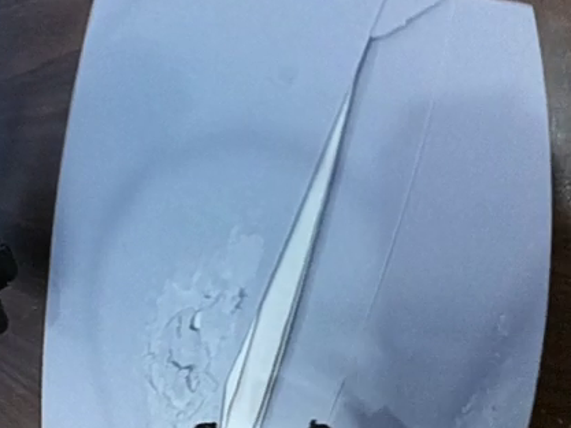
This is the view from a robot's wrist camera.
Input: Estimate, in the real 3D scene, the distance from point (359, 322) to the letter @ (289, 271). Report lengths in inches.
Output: 0.8 inches
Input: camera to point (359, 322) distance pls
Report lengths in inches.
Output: 4.2 inches
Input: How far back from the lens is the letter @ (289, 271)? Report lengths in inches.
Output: 4.5 inches
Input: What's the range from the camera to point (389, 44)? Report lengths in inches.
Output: 3.9 inches
